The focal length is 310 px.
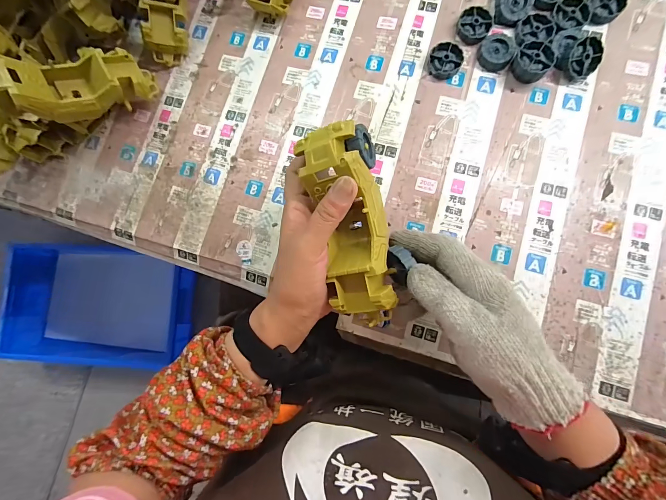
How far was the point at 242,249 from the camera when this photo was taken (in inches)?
14.79

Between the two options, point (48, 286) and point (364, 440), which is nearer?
point (364, 440)

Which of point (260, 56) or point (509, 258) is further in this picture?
point (260, 56)

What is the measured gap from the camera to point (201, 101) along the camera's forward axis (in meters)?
0.414

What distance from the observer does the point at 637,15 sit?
36.0 centimetres

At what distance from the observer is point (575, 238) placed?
0.338m

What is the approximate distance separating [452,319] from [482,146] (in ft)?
0.747

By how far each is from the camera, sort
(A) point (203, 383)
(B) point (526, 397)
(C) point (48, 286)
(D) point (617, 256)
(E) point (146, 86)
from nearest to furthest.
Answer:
(B) point (526, 397)
(A) point (203, 383)
(D) point (617, 256)
(E) point (146, 86)
(C) point (48, 286)

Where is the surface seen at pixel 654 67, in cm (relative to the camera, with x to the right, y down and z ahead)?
(35.9, -20.4, 35.2)

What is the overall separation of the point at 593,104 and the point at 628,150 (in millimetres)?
64

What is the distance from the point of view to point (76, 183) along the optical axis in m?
0.424

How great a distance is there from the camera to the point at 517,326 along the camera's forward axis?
225mm

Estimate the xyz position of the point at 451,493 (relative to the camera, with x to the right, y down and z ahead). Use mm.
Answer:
(92, 190, 244)

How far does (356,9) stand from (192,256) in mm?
378

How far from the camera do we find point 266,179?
38.4 centimetres

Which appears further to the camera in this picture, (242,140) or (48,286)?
(48,286)

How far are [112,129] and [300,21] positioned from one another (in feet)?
0.975

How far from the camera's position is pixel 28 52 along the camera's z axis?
1.319 ft

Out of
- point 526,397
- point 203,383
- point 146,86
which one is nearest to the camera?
point 526,397

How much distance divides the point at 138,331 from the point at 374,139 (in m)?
1.280

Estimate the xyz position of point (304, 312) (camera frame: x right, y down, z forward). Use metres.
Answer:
(-0.024, 0.053, 0.263)

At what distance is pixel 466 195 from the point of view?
0.354m

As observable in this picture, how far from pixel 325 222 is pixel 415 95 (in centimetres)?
23.2
